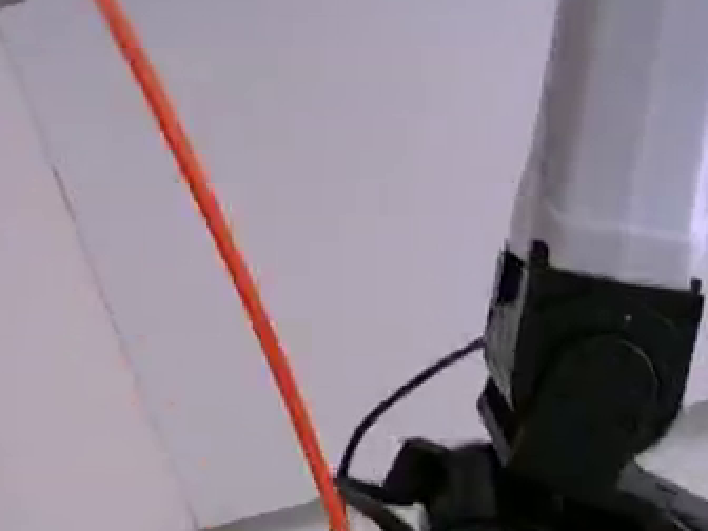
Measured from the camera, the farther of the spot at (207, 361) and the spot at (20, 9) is the spot at (207, 361).
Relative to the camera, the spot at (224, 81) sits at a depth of 79.4 cm.
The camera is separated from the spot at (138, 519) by 77.5 cm.
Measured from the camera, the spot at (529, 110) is 82.5 cm away.
